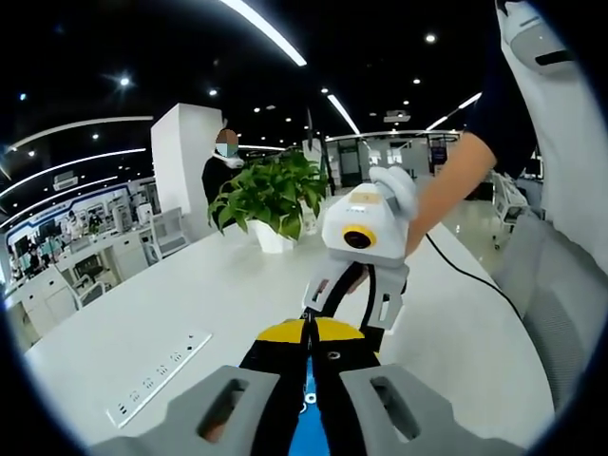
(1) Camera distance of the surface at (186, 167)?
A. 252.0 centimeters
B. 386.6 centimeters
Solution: A
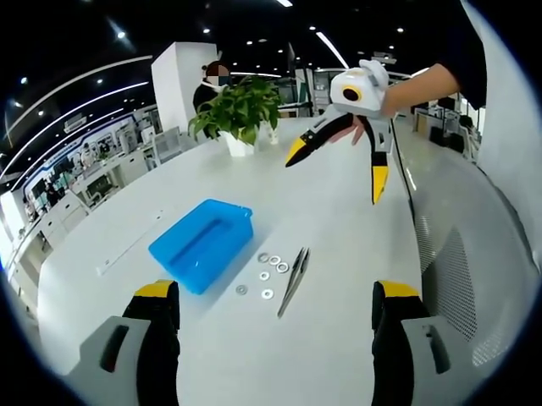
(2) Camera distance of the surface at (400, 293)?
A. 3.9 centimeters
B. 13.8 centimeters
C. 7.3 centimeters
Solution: C
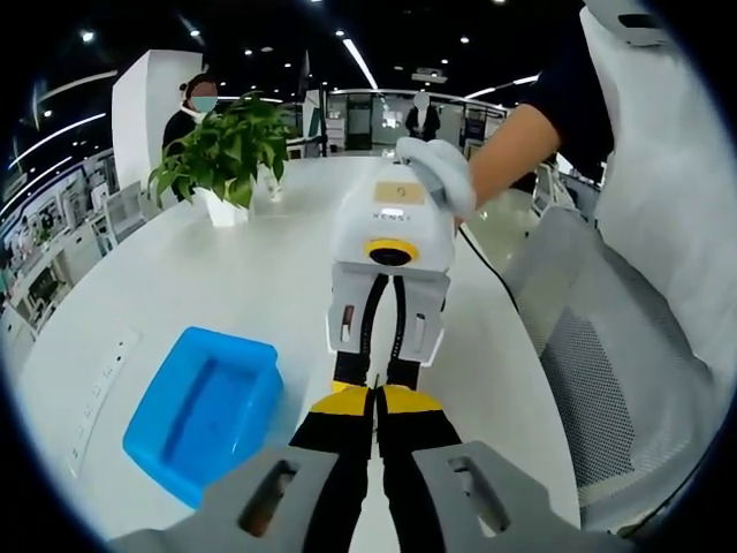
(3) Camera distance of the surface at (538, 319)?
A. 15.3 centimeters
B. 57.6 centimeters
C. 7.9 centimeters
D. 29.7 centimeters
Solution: D
